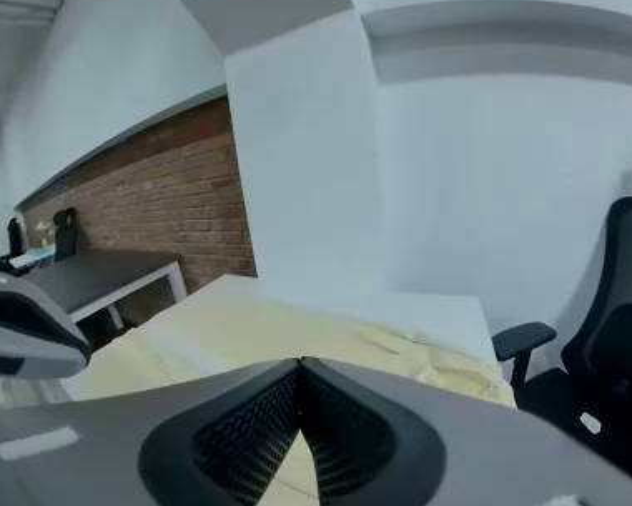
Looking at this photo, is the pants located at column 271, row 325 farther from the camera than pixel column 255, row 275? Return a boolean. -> false
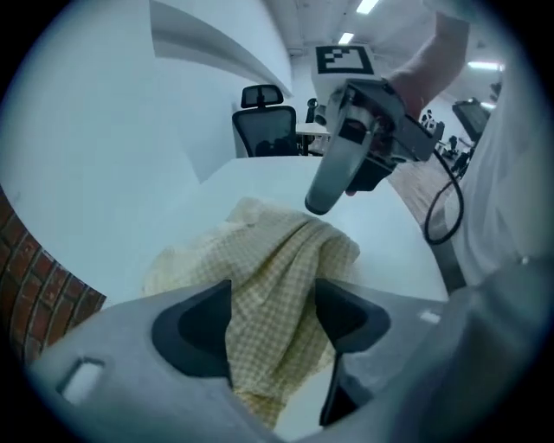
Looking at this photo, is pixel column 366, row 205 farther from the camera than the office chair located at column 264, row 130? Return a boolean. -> false
